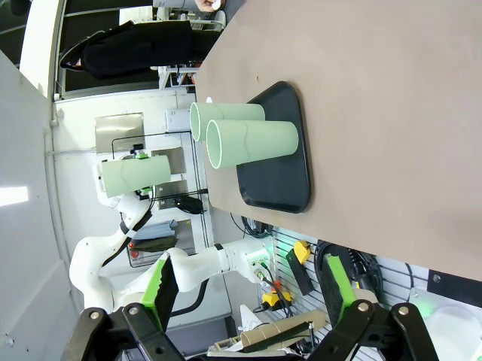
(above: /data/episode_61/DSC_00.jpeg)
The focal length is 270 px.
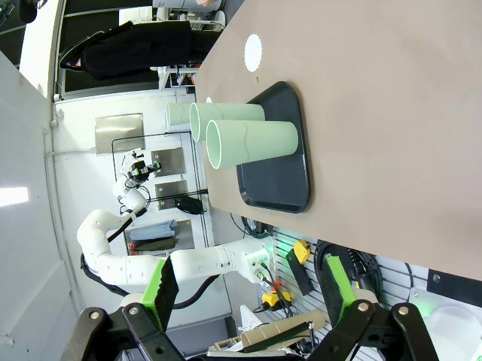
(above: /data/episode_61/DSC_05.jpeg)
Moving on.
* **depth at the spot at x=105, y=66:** 202 cm
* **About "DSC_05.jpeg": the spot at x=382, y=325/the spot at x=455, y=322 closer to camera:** The spot at x=382, y=325
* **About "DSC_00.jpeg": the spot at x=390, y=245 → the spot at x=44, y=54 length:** 468 cm
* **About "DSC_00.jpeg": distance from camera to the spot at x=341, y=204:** 42 cm
